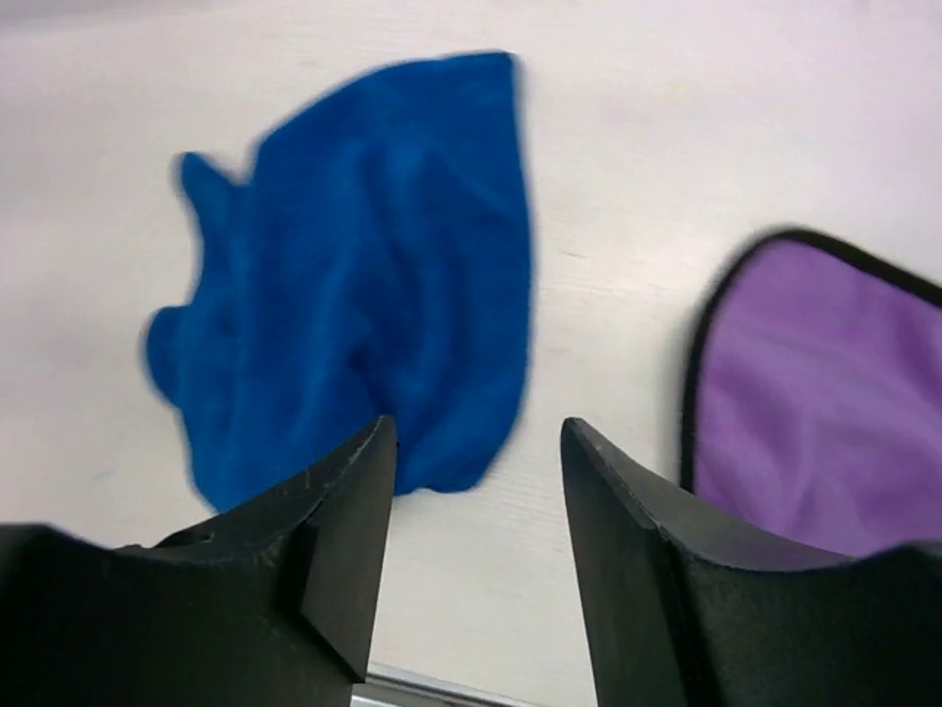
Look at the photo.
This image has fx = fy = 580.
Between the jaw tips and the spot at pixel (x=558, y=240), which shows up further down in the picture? The jaw tips
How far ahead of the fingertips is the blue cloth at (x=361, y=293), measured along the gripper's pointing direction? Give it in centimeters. 14.5 centimeters
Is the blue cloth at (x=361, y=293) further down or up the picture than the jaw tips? Up
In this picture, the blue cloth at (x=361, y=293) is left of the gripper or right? Left
